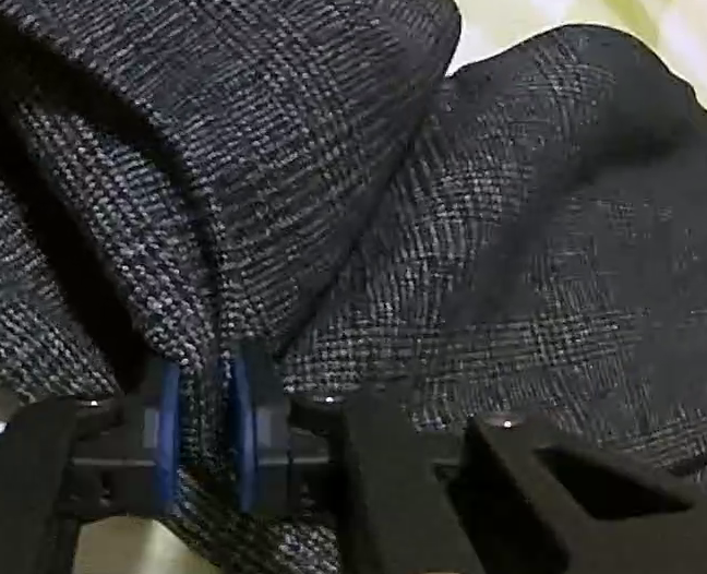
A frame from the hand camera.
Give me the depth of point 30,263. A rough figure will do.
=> 15 cm
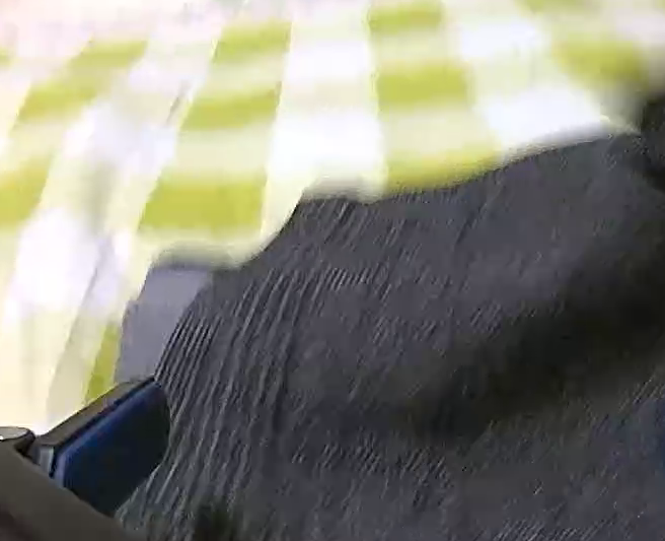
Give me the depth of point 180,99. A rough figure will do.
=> 45 cm
